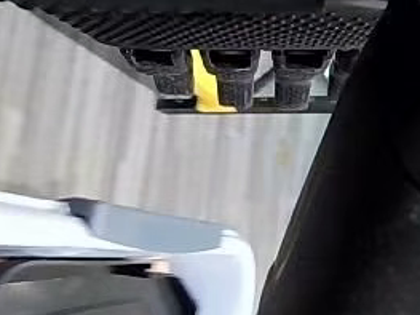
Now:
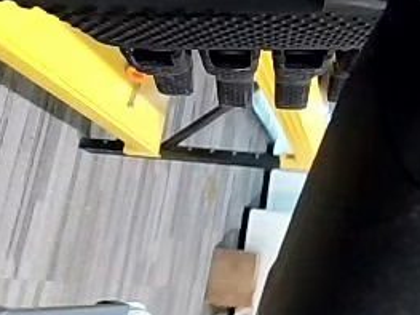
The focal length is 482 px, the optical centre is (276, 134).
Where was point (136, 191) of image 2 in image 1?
[212, 153]
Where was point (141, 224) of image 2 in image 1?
[218, 187]
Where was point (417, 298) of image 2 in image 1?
on the gripper
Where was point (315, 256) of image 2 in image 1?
on the gripper
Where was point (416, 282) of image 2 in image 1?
on the gripper
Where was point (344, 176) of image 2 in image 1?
on the gripper
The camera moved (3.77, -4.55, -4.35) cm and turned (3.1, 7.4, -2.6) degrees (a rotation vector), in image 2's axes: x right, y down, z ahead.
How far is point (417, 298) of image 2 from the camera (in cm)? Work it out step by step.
Same point in image 1: it moves with the camera, so can't triangulate
Depth ~ 7.0 cm
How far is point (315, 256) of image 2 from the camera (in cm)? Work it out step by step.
Same point in image 1: it moves with the camera, so can't triangulate
Depth ~ 7.9 cm
